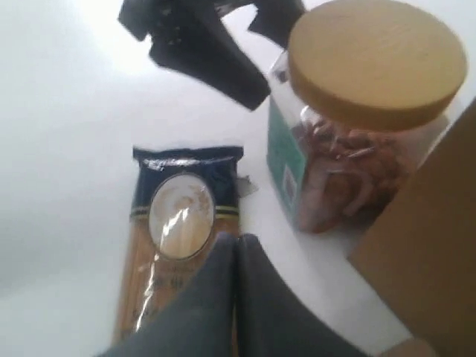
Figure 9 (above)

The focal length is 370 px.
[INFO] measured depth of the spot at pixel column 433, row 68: 169 millimetres
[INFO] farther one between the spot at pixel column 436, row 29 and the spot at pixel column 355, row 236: The spot at pixel column 355, row 236
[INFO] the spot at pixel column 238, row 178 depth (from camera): 318 millimetres
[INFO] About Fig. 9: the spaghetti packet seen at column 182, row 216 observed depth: 285 millimetres
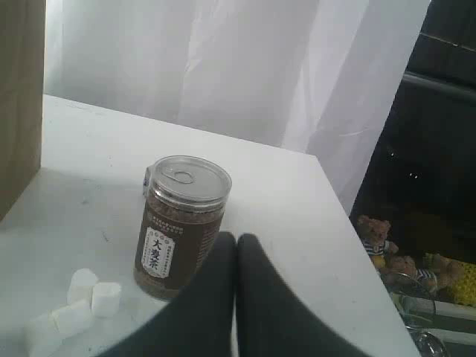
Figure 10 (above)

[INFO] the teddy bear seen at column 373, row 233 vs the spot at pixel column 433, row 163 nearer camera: The teddy bear seen at column 373, row 233
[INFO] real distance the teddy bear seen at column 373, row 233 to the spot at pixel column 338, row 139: 1005 millimetres
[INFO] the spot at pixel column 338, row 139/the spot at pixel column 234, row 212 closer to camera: The spot at pixel column 234, row 212
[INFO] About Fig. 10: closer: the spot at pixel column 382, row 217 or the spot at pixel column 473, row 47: The spot at pixel column 473, row 47
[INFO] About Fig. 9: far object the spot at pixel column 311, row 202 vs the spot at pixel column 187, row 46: The spot at pixel column 311, row 202
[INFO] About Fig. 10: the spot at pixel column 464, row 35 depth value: 1535 millimetres
